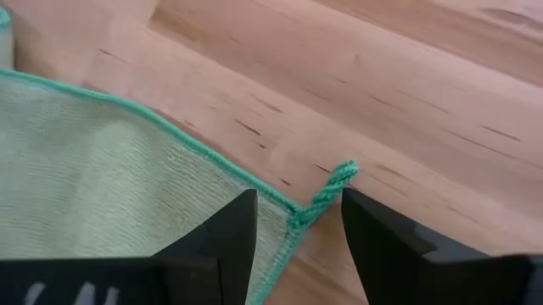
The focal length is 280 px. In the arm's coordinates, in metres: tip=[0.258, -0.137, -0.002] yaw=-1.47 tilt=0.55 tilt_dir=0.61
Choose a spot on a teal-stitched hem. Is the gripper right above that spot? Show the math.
Teal-stitched hem: pixel (299, 221)
Spot straight below the gripper: (308, 199)
Offset right in the picture: about -0.004 m
Offset up in the picture: about -0.010 m
Picture right, in the arm's axes = (cos(yaw), sin(yaw)) = (cos(-1.47), sin(-1.47)) = (0.101, -0.995)
Picture up, in the arm's axes = (-sin(yaw), cos(yaw)) = (0.995, 0.101)
Move = offset right * picture right + offset up * picture up = -0.004 * (0.101, -0.995) + (-0.010) * (0.995, 0.101) = (-0.010, 0.003) m
Target = tip + move = (0.258, -0.137) + (-0.010, 0.003) = (0.248, -0.134) m
Length of the move = sqrt((-0.010)^2 + 0.003^2) = 0.010 m
Lined up (within 0.02 m)? 0.010 < 0.02, so yes
